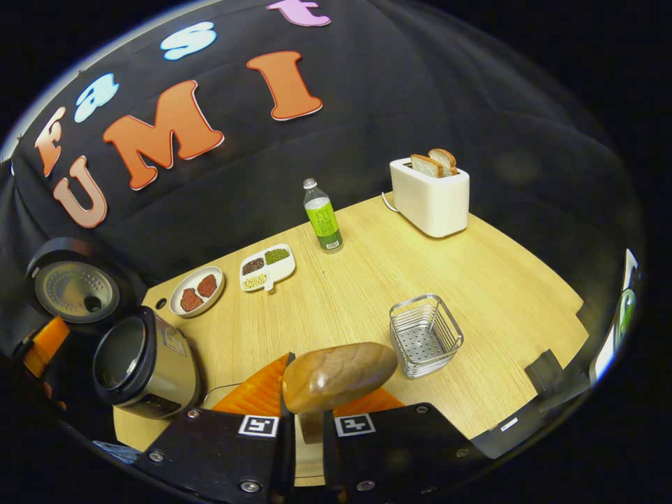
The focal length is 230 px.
is point (262,136) nearer to camera compared to point (463,159)
Write 1 for yes and 0 for no. -> 1
Of point (481,204) and point (339,154), which lies nearer to the camera? -> point (339,154)
For point (262,197) and point (444,273), whose distance to the camera is larger? -> point (262,197)
What's the depth to point (303,256)? Roughly is fine. -> 0.58 m
